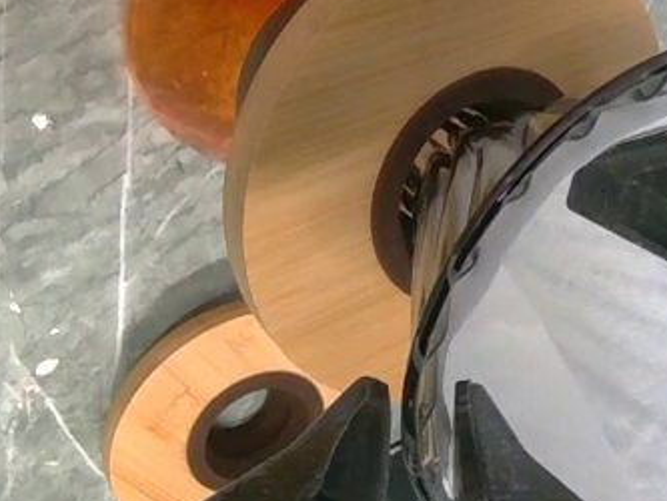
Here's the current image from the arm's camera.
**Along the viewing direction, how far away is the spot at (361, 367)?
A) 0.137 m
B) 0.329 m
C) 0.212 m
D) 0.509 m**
C

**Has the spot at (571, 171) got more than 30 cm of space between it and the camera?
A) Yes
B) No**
B

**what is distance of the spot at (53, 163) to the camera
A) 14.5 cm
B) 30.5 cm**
B

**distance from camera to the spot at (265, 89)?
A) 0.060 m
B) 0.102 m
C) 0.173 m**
C

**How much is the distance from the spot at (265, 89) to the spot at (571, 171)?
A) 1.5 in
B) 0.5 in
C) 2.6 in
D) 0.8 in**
C

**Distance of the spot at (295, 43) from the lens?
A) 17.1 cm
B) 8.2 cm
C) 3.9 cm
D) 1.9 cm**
A

